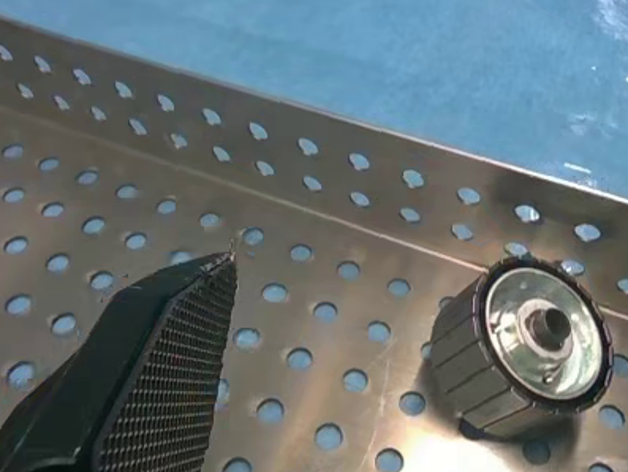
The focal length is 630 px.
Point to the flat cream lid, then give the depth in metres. Flat cream lid not visible
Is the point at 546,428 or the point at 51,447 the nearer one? The point at 51,447
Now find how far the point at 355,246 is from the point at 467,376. 0.059 metres
